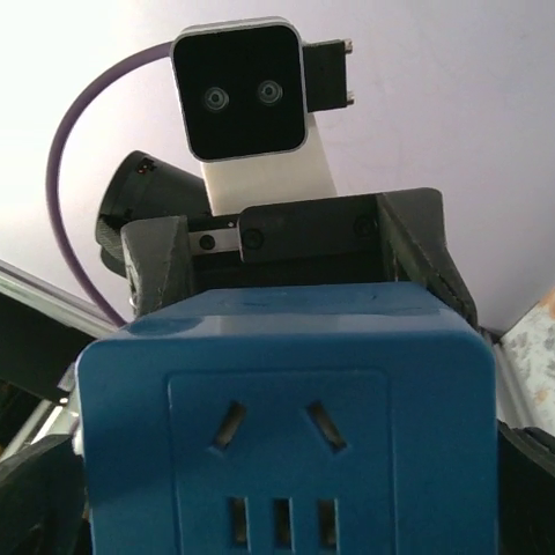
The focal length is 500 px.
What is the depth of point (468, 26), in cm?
50.3
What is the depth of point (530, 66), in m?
0.515
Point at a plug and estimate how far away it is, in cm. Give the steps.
Position in the image: (288, 404)
Edge pixels: (84, 422), (494, 417)
Apparent size = √((494 - 84)² + (422 - 417)²) = 410 px
Actual size ≈ 5.6 cm
Distance from the camera = focal length × actual size / apparent size = 500 × 5.6 / 410 = 6.8 cm
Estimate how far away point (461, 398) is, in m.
0.064
